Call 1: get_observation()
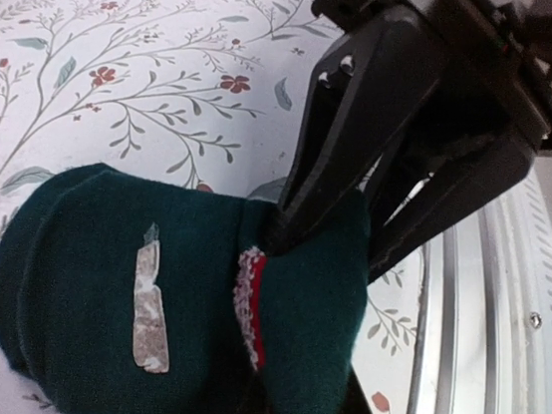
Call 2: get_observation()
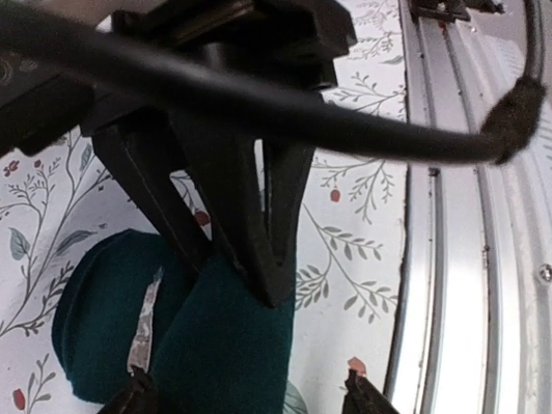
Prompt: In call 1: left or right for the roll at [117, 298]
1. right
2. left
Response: 2. left

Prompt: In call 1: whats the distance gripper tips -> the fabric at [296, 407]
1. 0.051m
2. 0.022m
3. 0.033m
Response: 3. 0.033m

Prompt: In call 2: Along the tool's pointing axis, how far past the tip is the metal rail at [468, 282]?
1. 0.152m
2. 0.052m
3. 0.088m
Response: 2. 0.052m

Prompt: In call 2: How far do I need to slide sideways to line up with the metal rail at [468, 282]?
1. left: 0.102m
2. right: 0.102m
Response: 2. right: 0.102m

